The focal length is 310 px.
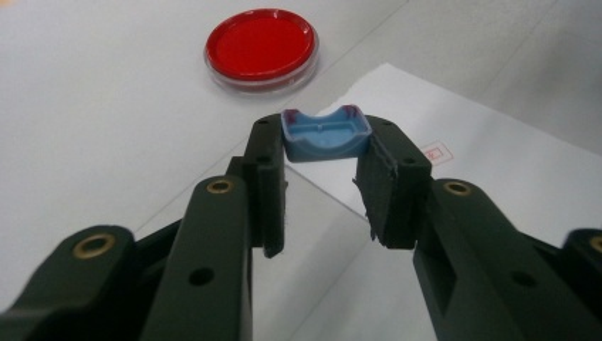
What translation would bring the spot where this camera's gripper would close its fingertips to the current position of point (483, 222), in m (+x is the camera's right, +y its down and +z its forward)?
(0.030, 0.014, -0.050)

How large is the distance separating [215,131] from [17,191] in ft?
0.383

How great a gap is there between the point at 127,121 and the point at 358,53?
0.166 meters

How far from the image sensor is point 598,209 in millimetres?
149

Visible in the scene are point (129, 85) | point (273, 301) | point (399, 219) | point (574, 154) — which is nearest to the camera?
point (399, 219)

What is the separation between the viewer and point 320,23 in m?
0.245

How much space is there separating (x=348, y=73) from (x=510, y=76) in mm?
106

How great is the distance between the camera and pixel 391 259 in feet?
0.470

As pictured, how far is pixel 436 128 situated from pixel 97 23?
0.288 metres

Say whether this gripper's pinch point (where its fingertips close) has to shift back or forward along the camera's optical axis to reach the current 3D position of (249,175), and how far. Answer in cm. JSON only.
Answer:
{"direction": "back", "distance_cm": 3.0}

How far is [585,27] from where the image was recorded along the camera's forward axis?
22.2 centimetres

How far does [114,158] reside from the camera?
0.607 feet

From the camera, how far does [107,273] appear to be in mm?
47

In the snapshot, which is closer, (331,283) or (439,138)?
(331,283)

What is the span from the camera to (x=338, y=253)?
0.146 m

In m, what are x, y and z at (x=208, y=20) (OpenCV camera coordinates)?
(-0.078, -0.125, 0.256)

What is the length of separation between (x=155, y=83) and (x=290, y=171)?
12.5cm

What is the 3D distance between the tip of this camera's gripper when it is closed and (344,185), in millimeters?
62

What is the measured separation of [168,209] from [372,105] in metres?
0.135

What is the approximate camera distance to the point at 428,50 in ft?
0.724

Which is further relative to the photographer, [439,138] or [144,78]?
[144,78]

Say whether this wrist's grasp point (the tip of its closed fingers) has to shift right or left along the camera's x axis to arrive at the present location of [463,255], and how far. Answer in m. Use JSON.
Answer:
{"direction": "right", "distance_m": 0.024}

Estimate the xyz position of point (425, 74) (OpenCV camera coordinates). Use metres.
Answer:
(0.084, -0.065, 0.207)

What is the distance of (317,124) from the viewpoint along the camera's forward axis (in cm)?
8.5

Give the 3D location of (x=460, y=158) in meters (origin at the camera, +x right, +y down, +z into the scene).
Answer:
(0.088, -0.007, 0.170)

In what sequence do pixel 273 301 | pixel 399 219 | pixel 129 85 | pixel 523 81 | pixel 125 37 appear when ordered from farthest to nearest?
1. pixel 125 37
2. pixel 129 85
3. pixel 523 81
4. pixel 273 301
5. pixel 399 219

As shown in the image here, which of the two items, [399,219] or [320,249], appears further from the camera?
[320,249]
